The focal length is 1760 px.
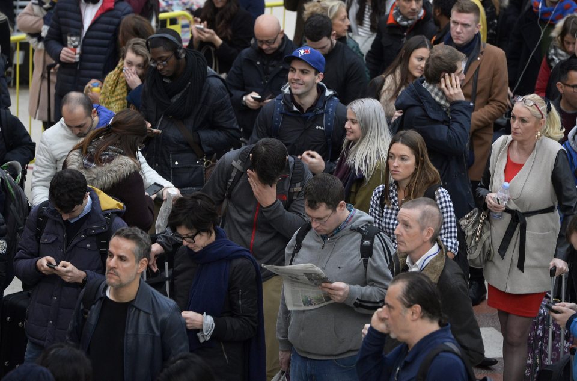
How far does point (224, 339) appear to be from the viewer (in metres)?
9.74

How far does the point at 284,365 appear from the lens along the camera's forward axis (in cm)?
1049

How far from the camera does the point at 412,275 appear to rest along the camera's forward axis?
24.8ft

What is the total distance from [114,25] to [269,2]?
7467 millimetres

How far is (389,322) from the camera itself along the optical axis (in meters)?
7.54

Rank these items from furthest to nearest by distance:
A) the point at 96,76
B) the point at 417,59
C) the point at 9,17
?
the point at 9,17 → the point at 96,76 → the point at 417,59

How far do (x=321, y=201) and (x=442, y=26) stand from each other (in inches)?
289

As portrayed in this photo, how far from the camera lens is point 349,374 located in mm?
9758

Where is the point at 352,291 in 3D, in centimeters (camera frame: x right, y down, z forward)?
(34, 54, 935)

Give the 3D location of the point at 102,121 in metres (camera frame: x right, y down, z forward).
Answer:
(-1.39, -0.51, 13.12)

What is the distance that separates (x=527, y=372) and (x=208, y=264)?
10.2 feet

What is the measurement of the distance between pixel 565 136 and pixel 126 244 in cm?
571

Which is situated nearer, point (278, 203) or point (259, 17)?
point (278, 203)

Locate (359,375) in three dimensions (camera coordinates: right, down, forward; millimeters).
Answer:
(324, 848, 8062)

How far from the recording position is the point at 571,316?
9703 millimetres

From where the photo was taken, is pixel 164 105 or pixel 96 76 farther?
pixel 96 76

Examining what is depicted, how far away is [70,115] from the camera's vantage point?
12562 mm

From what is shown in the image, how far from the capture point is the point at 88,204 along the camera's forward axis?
34.1ft

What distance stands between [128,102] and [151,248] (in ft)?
17.8

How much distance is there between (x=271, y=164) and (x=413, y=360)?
3414mm

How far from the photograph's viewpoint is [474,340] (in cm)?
864

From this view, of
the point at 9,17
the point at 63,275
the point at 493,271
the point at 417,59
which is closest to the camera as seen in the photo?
the point at 63,275

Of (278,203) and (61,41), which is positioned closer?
(278,203)
